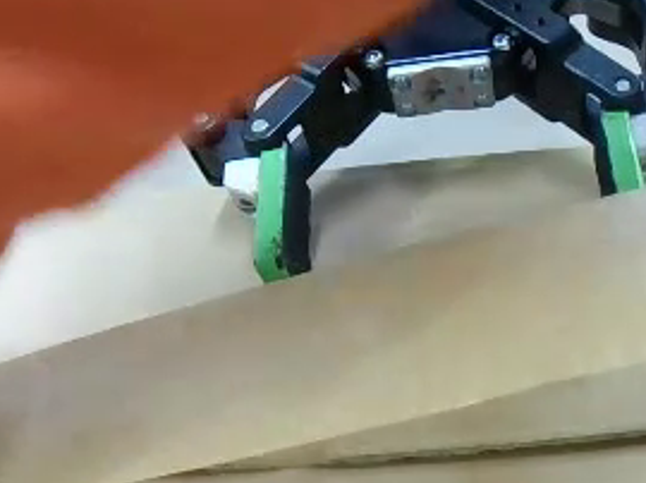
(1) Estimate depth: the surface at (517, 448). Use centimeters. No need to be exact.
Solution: 19 cm
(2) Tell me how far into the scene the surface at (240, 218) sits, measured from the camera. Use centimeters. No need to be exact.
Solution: 30 cm
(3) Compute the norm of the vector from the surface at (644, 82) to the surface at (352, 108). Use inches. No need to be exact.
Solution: 3 in
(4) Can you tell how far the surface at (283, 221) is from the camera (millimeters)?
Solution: 235 mm
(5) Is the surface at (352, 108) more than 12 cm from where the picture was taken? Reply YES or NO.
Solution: YES
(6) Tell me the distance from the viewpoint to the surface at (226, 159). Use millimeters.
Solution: 260 mm
